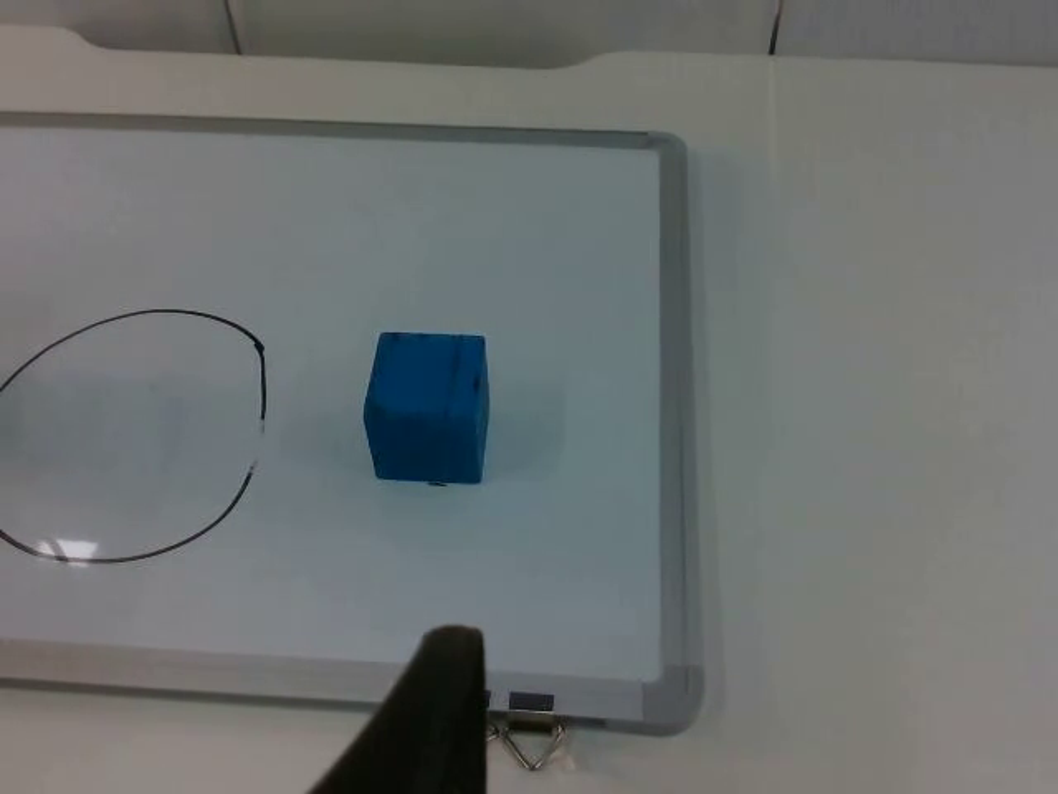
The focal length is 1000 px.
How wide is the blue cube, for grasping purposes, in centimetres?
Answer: 5.5
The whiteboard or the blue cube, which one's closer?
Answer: blue cube
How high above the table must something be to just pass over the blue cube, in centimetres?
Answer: 6.0
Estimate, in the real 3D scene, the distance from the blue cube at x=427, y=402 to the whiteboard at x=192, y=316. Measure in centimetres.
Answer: 18.5
